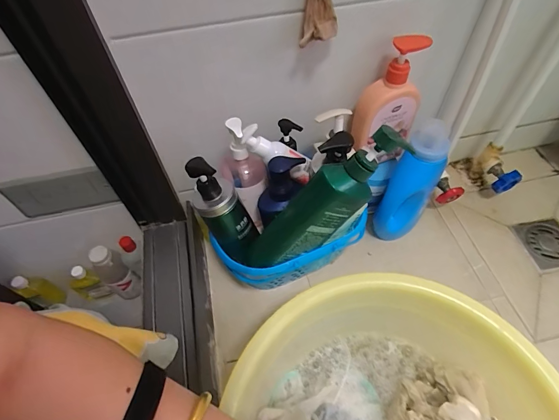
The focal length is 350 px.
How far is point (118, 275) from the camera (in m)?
0.733
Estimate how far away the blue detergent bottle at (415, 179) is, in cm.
59.4
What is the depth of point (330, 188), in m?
0.440
